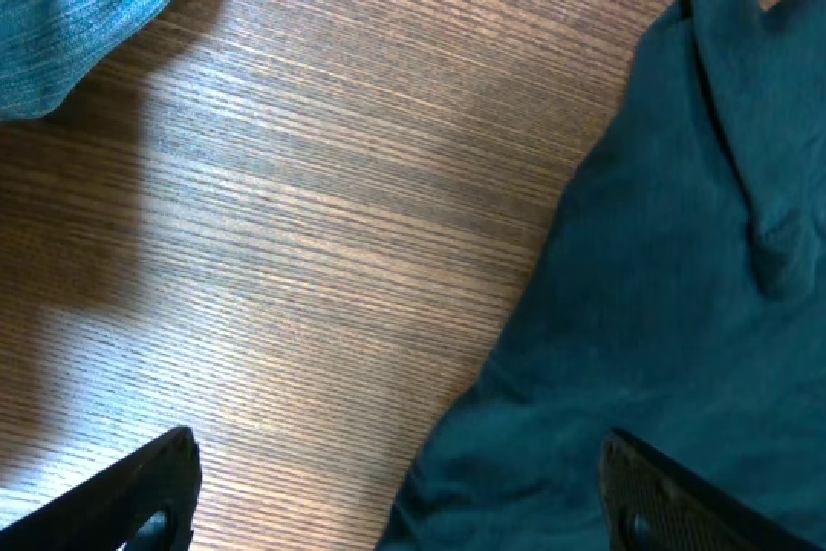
Question: How far forward of the tool tip is the cloth @ x=696, y=334, along the tool axis, in cm?
Answer: 7.3

Question: Tell me which way, left or right, the TCP should go for the cloth @ x=696, y=334.
Answer: right

